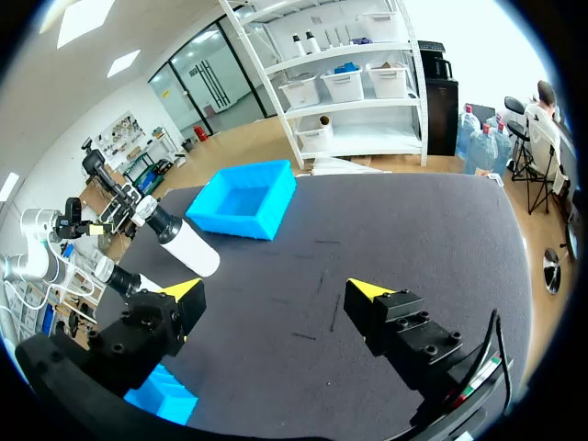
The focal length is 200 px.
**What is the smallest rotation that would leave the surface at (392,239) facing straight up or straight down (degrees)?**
0°

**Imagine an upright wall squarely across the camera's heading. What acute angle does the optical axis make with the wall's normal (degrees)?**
46°

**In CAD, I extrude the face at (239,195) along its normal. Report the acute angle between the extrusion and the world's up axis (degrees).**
4°

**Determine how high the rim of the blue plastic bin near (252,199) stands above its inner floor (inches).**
3 in

